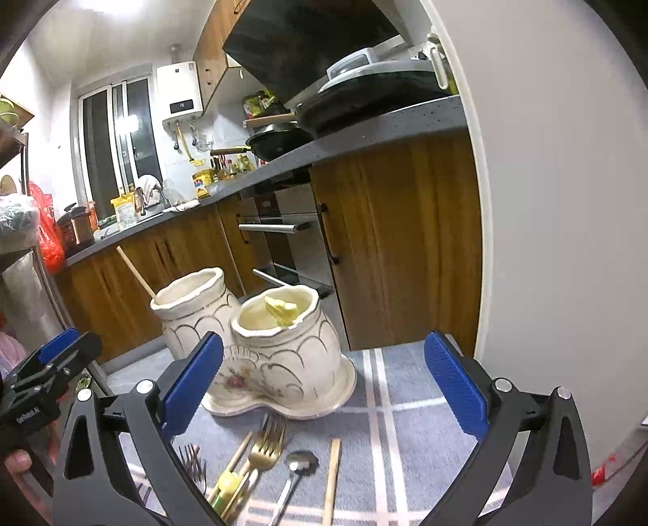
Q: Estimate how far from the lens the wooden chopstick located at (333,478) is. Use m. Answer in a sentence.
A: The camera's distance to the wooden chopstick located at (333,478) comes out to 0.151 metres.
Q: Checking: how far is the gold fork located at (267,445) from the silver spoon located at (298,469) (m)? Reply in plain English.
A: Straight-line distance, the gold fork located at (267,445) to the silver spoon located at (298,469): 0.042 metres.
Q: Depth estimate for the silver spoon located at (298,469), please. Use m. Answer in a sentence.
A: The range from the camera to the silver spoon located at (298,469) is 0.166 metres.
